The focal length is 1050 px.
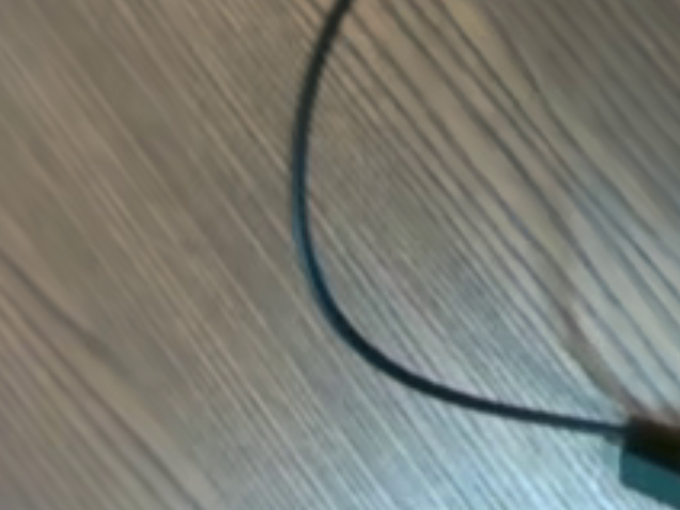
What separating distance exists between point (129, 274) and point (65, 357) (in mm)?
40

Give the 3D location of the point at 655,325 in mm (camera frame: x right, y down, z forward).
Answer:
(76, 18, 245)

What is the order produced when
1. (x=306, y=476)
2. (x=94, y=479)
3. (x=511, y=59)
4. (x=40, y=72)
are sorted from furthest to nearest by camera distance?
1. (x=94, y=479)
2. (x=40, y=72)
3. (x=306, y=476)
4. (x=511, y=59)

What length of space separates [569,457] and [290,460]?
3.41 inches

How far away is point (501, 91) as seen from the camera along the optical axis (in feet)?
0.837

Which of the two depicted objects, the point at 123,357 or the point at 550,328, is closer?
the point at 550,328

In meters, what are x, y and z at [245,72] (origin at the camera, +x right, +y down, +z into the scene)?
(-0.024, -0.050, 0.296)

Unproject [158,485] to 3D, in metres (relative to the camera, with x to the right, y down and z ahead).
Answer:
(-0.052, 0.070, 0.343)

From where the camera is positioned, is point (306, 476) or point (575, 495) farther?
point (306, 476)

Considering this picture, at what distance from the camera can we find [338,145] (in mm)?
284

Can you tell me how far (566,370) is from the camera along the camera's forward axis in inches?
10.27

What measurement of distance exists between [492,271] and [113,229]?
0.400 feet

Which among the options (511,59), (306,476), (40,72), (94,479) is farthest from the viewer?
(94,479)

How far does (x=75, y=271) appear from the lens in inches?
13.51

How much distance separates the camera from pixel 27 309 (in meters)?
0.357

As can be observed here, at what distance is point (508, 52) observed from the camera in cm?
25.2

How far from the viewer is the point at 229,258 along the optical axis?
311 millimetres

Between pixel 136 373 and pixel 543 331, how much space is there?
0.134 metres

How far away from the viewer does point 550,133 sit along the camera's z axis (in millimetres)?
251

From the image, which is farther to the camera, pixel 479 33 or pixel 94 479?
pixel 94 479

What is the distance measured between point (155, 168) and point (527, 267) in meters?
0.117

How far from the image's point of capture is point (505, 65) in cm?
25.4

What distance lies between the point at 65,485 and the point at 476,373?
15.5cm
